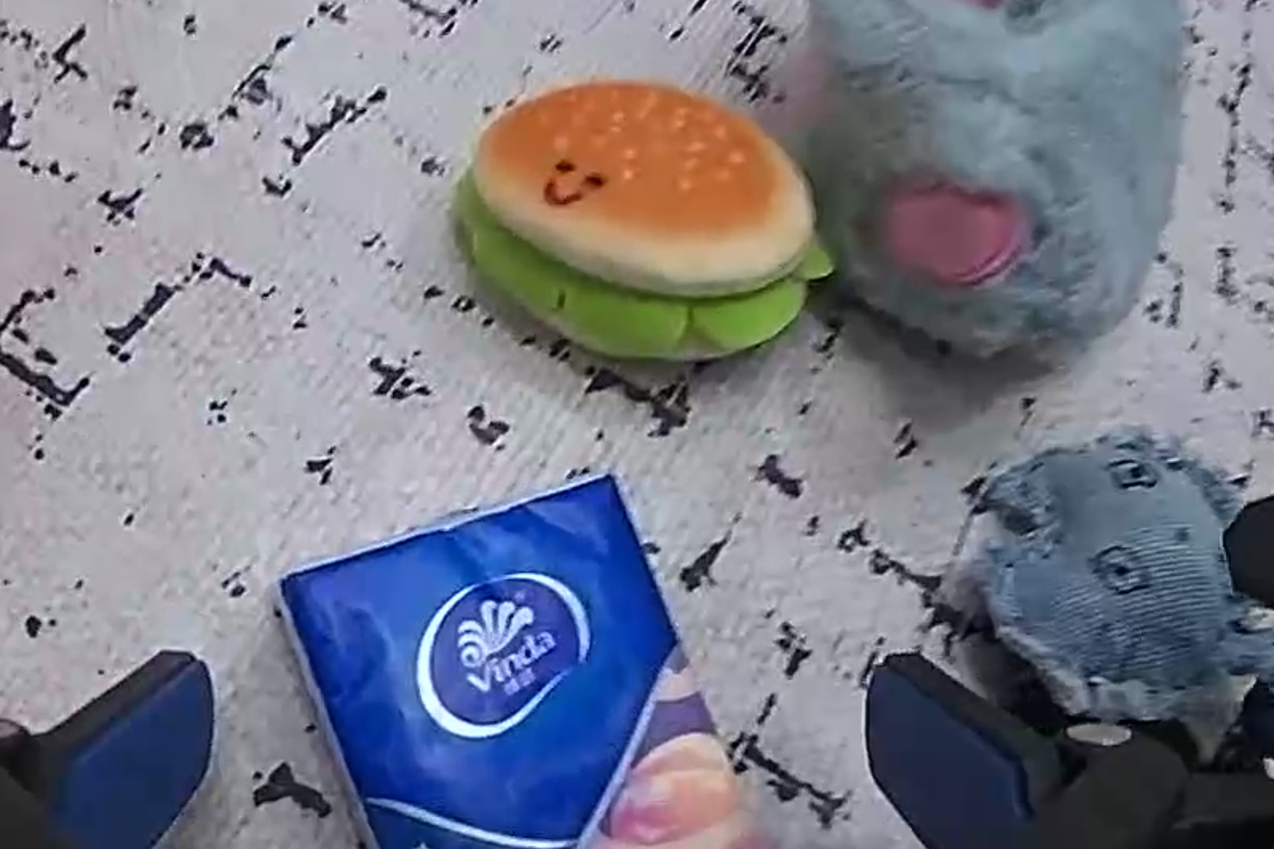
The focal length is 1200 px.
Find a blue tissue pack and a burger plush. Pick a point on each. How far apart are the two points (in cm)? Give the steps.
Blue tissue pack: pixel (549, 795), depth ≈ 14.6 cm
Burger plush: pixel (637, 217), depth ≈ 17.7 cm
Offset in the image plane ≈ 7.8 cm
Depth offset = 17.7 - 14.6 = 3.1 cm
Total distance = sqrt(offset in the image plane^2 + depth offset^2) = sqrt(7.8^2 + 3.1^2) = 8.4 cm
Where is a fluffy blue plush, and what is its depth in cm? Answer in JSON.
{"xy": [993, 146], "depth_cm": 16.8}
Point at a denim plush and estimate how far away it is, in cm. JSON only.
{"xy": [1108, 586], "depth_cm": 17.9}
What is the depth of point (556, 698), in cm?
15.1
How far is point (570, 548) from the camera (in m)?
0.160
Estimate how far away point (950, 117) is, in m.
0.171
